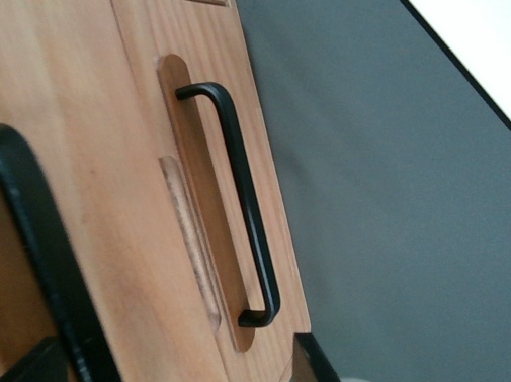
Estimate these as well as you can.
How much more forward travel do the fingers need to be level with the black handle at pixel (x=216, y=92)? roughly 9.6 cm
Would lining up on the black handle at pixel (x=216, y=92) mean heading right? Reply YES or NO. YES
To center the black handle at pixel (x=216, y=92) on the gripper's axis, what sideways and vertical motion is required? right 2.0 cm, then up 11.1 cm
